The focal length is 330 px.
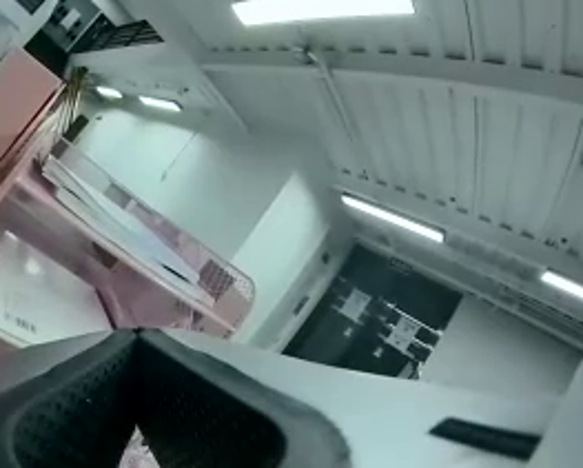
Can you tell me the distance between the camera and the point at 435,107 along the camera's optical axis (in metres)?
2.61

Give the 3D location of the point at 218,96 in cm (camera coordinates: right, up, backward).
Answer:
(-79.0, 164.4, -379.1)

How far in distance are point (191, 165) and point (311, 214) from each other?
5.630 feet

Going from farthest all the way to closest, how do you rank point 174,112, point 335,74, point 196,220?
point 174,112 > point 196,220 > point 335,74

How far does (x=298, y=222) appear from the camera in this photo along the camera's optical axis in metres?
4.15

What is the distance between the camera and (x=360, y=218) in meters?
4.80

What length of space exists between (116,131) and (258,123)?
7.020 ft

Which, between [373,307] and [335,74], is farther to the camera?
[373,307]

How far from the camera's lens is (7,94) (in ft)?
0.66

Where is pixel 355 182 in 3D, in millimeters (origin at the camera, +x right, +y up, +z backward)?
(777, 590, -4265)

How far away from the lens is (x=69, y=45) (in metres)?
3.47

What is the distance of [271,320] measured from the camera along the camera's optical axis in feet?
15.15

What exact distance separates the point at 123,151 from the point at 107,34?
5.906 feet

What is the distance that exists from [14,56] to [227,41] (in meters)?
3.37

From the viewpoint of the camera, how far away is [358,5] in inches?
62.59

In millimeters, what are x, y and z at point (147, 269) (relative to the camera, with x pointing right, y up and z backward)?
(-114, -33, -262)

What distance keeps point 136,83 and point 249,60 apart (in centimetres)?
232.9

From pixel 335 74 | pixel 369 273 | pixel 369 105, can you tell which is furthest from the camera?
pixel 369 273

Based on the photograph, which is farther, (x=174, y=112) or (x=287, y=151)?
(x=174, y=112)

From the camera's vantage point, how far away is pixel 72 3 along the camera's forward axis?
3.23 metres

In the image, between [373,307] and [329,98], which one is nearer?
[329,98]

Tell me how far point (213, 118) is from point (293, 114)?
150.7cm

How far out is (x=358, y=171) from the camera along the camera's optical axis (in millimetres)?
4171
